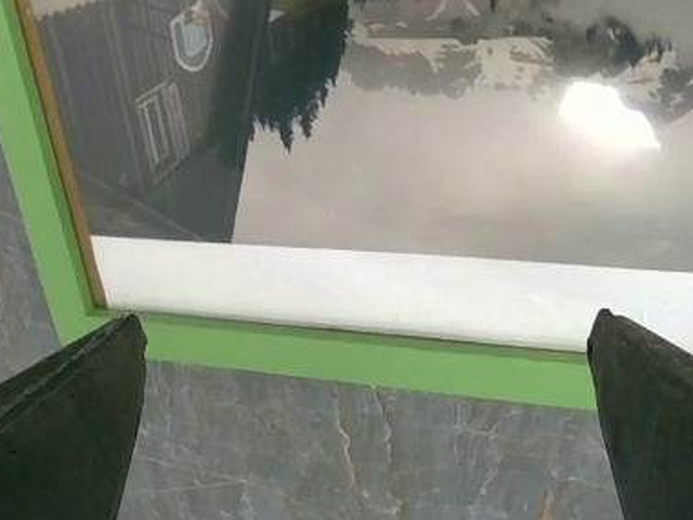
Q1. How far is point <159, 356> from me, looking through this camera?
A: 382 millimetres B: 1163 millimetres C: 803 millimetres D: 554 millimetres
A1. A

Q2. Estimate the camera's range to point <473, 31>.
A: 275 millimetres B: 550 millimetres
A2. A

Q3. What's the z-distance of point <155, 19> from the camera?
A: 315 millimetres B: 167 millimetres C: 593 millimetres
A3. A

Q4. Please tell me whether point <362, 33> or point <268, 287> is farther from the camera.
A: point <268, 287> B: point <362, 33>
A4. A

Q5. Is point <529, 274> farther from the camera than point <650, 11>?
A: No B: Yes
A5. B

